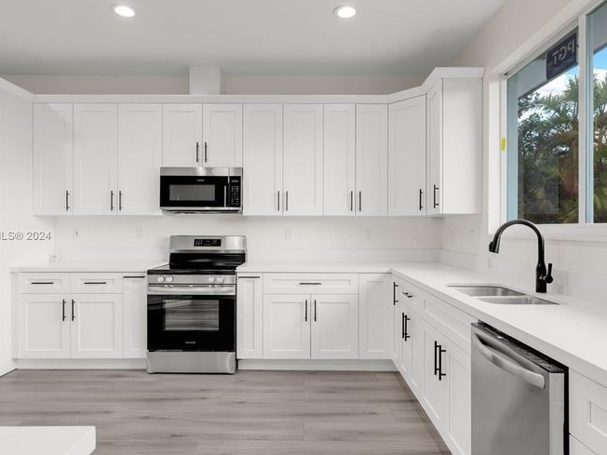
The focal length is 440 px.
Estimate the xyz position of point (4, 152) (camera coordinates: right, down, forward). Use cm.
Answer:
(-250, -63, 367)

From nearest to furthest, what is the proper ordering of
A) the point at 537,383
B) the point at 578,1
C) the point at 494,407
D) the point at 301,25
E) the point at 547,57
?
the point at 537,383, the point at 494,407, the point at 578,1, the point at 547,57, the point at 301,25

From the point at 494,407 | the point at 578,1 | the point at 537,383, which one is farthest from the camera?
the point at 578,1

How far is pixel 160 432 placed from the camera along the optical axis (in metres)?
2.63

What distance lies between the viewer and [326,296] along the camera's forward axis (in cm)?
377

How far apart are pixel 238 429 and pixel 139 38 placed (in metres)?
3.04

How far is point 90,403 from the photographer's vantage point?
3.07 metres

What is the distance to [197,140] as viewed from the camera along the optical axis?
4077 millimetres

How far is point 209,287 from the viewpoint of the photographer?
3726 millimetres

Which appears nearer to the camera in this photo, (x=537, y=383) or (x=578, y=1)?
(x=537, y=383)

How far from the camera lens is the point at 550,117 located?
2727 mm

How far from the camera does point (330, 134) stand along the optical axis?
4.09 metres

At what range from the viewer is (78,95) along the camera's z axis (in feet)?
13.5

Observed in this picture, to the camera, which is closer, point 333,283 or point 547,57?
point 547,57

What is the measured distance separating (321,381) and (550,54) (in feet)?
9.21

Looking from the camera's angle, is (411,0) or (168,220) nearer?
(411,0)

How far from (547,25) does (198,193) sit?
2.89m

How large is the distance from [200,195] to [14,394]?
6.87 ft

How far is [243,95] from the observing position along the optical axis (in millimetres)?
4166

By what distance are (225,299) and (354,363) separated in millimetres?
1258

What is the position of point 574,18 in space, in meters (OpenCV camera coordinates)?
(1.46, -1.12, 2.39)

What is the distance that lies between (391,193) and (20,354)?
3546 millimetres

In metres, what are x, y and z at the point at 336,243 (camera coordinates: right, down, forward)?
(0.33, 0.16, 4.40)
